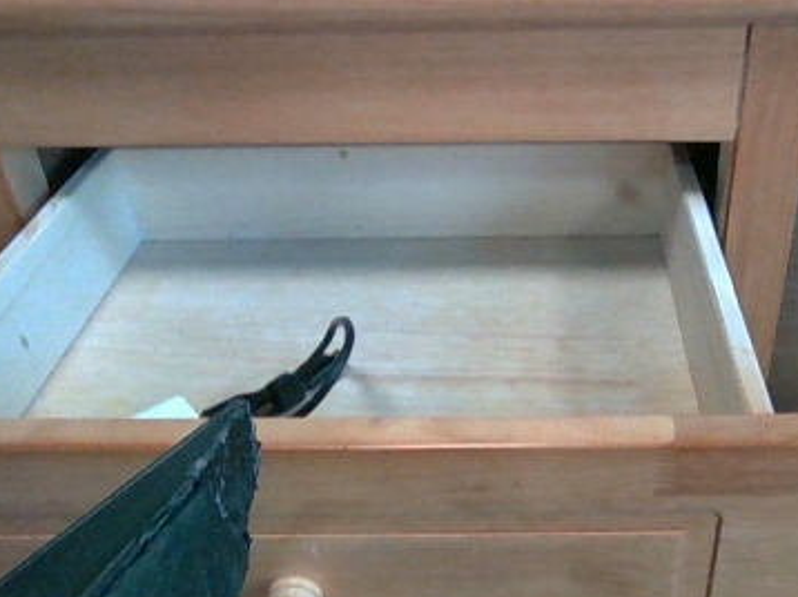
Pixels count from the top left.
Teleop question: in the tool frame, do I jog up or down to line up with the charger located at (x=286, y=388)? down
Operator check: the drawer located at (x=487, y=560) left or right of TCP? left
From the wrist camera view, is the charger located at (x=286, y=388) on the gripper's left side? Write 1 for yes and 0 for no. 1
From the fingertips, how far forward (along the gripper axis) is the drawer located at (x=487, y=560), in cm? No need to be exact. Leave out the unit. 13
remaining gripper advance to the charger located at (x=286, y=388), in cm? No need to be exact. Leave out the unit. 25
